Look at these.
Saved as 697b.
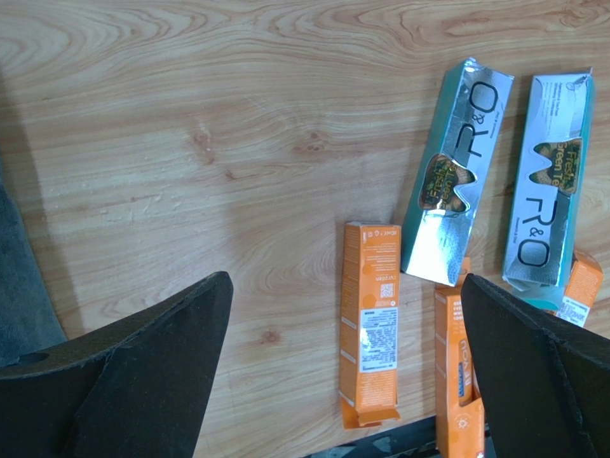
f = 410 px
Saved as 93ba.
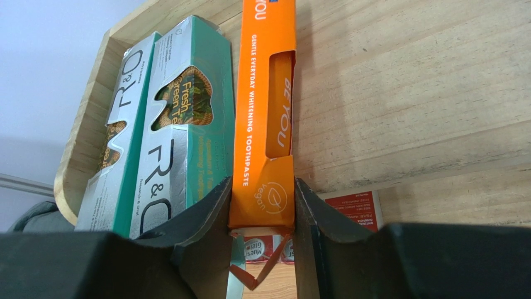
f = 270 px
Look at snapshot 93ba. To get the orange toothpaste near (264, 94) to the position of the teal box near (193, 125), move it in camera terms 45 millimetres to the left, 10 millimetres down and 47 millimetres forward.
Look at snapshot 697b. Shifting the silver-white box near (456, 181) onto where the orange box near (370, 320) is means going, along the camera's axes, 72 millimetres to the left, 115 millimetres down and 3 millimetres back.
